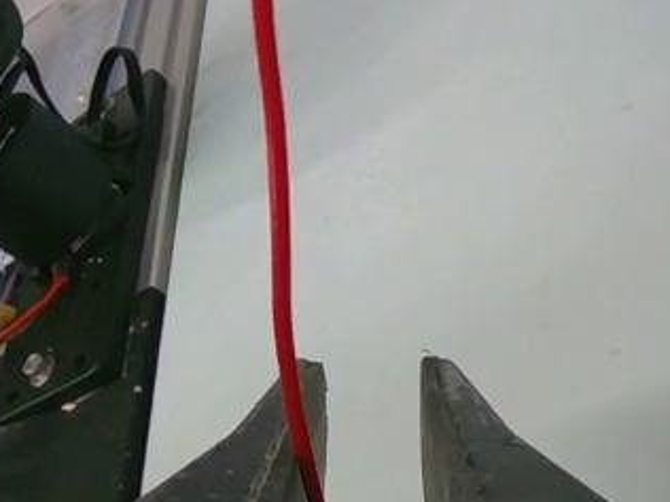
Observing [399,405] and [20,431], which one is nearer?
[399,405]

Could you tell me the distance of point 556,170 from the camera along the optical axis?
0.284 metres

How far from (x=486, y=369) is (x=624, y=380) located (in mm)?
41

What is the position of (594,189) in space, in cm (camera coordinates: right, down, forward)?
(7.8, -1.8, 27.0)

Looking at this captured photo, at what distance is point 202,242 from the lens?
382mm

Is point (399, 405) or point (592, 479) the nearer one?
point (592, 479)

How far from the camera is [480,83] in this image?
1.092ft

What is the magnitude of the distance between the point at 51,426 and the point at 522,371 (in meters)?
0.205

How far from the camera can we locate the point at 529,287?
0.263 m

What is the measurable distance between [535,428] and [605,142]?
0.316 feet

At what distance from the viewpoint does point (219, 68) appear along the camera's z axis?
469mm

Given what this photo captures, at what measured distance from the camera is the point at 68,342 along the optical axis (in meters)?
0.382

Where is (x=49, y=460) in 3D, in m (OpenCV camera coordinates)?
(-0.109, 0.081, 0.352)

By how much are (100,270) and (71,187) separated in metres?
0.039

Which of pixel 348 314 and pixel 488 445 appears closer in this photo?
pixel 488 445

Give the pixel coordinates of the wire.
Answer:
(270, 140)

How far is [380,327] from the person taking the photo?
0.291 m

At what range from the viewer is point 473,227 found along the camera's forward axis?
29.1 centimetres
